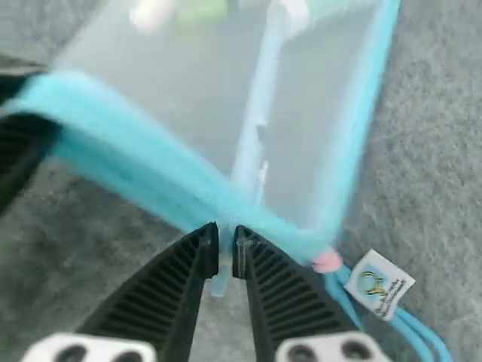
<question>I'm about to grab the tag seen at (378, 283). How wide is it? Tell me briefly.</question>
<answer>3.3cm or so.</answer>
